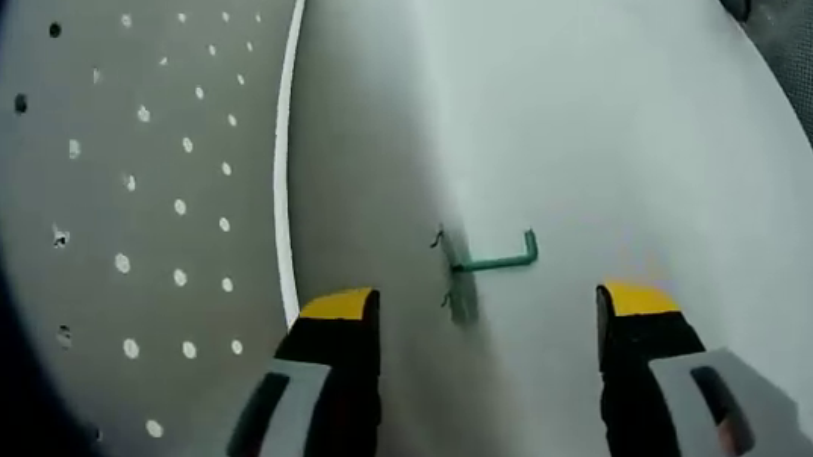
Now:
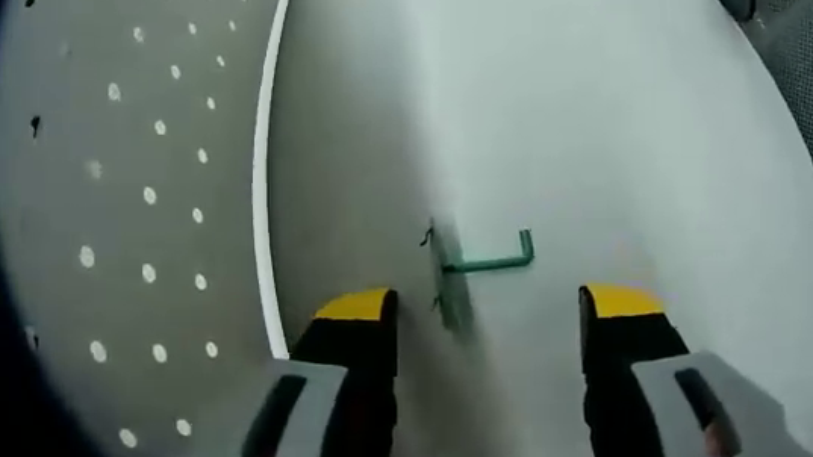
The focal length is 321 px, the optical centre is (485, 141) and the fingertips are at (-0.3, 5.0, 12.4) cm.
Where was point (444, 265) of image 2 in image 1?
[453, 265]
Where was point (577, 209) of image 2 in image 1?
[580, 210]
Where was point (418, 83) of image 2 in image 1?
[426, 95]
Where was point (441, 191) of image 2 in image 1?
[449, 196]
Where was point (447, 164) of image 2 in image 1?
[455, 169]
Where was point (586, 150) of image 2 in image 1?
[589, 154]
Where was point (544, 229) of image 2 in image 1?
[548, 230]
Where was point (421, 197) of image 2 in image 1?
[430, 202]
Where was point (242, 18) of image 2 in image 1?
[258, 39]
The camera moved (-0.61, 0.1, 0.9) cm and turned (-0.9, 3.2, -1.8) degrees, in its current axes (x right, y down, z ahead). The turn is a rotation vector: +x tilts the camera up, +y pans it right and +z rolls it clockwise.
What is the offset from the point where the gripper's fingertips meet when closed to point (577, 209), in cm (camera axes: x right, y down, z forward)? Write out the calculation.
Same point in image 1: (580, 210)
Lens distortion: small
Corrected for the turn = (580, 210) rotated by (0.9, -3.2, 1.8) degrees = (558, 206)
Disparity in x = 558 − 577 = -19 px
Pixels from centre = 558 − 485 = 73 px
Depth = (focal length × move right − pixels from centre × move ahead) ÷ disparity = (321 × (-0.61) − 73 × 0.9) ÷ (-19) = (-195.81 − 65.7) ÷ (-19) = -261.51 ÷ (-19) = 13.8 cm
Right of the camera ≈ 4.1 cm
Down from the camera ≈ 3.1 cm
From the fingertips = (right, down, depth) − fingertips = (4.1, 3.1, 13.8) − (-0.3, 5.0, 12.4) = (4.4, -1.9, 1.4) cm
If I closed now, would that point be between the fingertips? no
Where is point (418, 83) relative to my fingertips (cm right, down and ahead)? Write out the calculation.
Same point in image 1: (426, 95)
Lens distortion: small
Corrected for the turn = (426, 95) rotated by (0.9, -3.2, 1.8) degrees = (409, 87)
Disparity in x = 409 − 418 = -9 px, too small to triangulate
Depth ≈ 16.4 cm
Right of the camera = (x − centre x) × depth ÷ focal length = (418 − 485) × 16.4 ÷ 321 = -3.4 cm
Down from the camera = (y − centre y) × depth ÷ focal length = (83 − 141) × 16.4 ÷ 321 = -3.0 cm
From the fingertips = (right, down, depth) − fingertips = (-3.4, -3.0, 16.4) − (-0.3, 5.0, 12.4) = (-3.1, -8.0, 4.0) cm
If I closed now, would that point be between the fingertips? no
